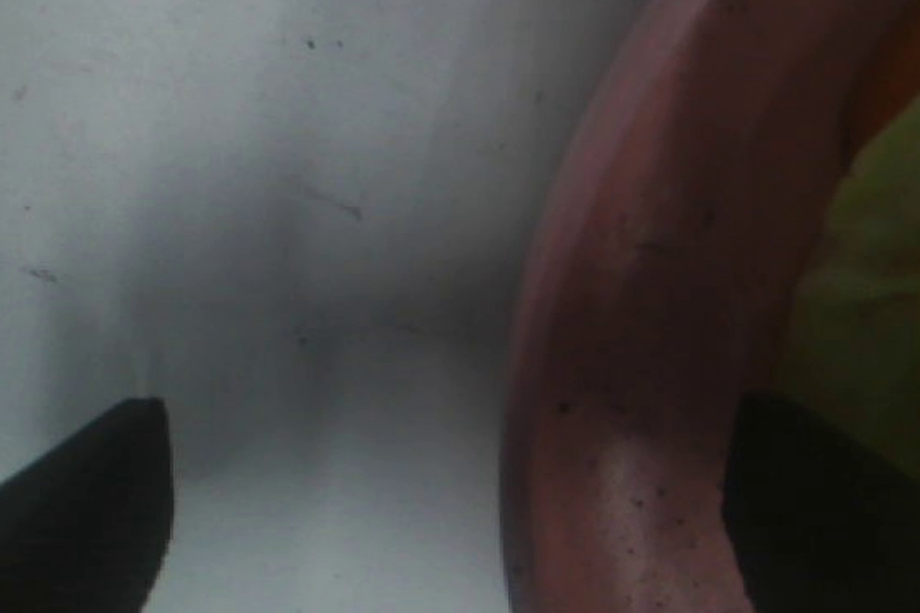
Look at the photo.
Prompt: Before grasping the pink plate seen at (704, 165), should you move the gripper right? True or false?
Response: True.

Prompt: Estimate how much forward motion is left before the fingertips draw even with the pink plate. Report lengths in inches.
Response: Around 0.4 in to go.

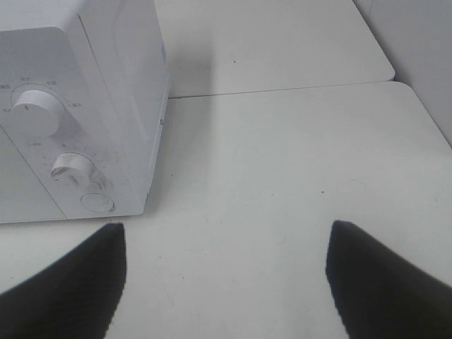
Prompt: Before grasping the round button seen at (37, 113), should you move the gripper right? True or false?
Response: False.

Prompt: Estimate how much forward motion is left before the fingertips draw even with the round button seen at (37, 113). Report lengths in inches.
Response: Around 7.2 in to go.

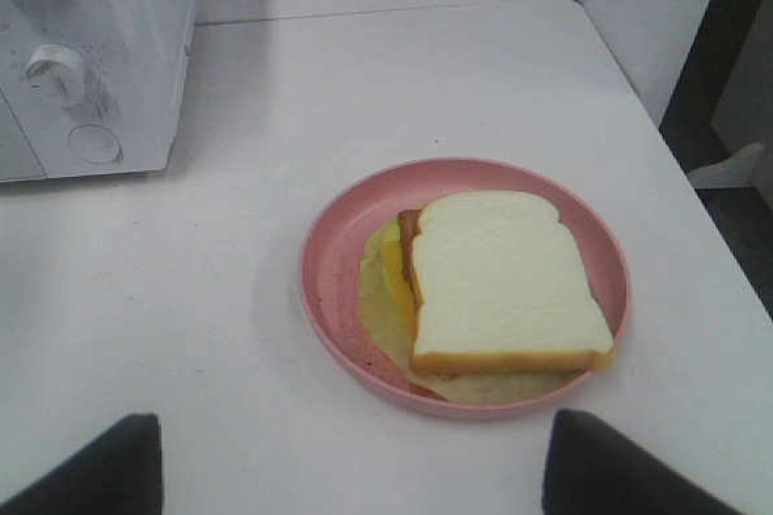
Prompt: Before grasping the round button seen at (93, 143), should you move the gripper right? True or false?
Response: False.

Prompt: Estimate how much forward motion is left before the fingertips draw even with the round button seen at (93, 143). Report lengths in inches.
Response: Around 15.6 in to go.

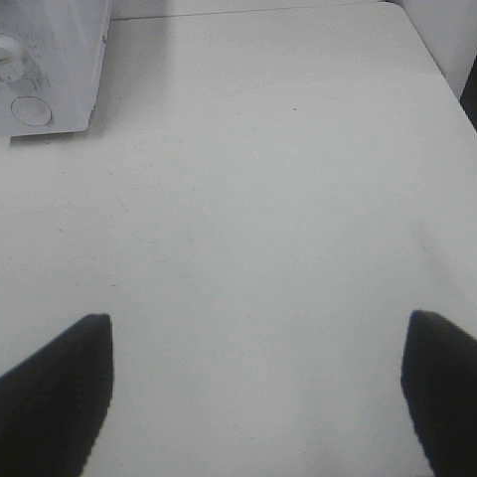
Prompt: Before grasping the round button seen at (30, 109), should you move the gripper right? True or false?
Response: False.

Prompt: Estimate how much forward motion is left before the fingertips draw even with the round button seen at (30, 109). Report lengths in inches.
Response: Around 15.1 in to go.

